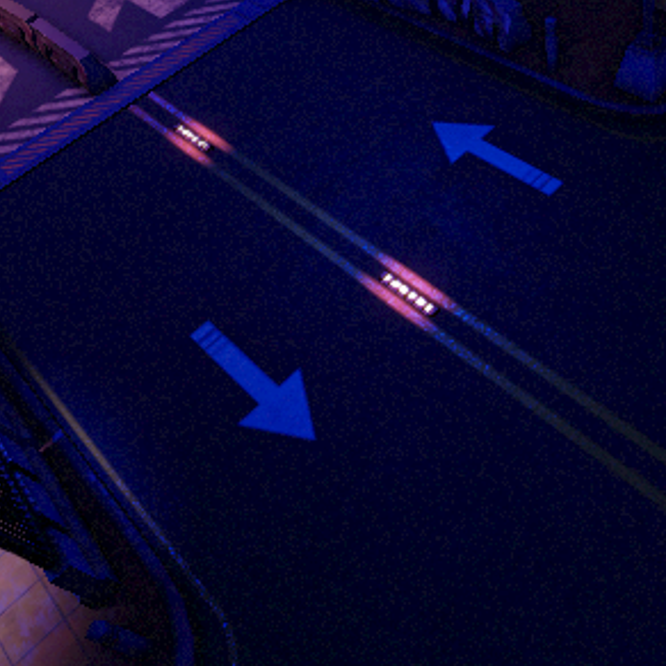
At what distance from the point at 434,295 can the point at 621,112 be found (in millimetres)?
4797

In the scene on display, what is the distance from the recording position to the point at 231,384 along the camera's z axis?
37.2 feet

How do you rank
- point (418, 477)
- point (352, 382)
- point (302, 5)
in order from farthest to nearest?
1. point (302, 5)
2. point (352, 382)
3. point (418, 477)

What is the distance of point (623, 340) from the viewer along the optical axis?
32.1 ft

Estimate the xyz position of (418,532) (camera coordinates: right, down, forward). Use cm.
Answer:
(112, 244, 929)

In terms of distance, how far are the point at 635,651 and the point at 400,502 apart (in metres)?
3.21

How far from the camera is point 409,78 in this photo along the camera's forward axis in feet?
46.3

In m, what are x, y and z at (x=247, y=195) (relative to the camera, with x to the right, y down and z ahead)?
(-1.48, -2.56, 13.52)

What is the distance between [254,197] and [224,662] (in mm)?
7570

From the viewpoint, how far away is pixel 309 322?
11548 mm

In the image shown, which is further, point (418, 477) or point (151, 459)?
point (151, 459)

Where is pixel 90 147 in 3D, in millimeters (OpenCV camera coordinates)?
(-4820, -3862, 15574)

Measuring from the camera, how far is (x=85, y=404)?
11.9 m

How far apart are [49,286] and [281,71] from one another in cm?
624

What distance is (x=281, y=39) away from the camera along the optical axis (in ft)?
52.5

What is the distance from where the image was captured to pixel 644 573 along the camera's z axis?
8.20 metres

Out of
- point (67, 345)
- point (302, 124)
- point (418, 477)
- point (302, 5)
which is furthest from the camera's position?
point (302, 5)

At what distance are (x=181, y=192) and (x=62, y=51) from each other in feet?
17.3

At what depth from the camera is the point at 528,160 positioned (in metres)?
12.1

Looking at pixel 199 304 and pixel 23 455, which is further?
pixel 199 304

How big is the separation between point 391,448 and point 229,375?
2.88 meters

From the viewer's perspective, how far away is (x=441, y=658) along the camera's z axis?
8.47m

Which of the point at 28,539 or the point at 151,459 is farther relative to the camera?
the point at 151,459
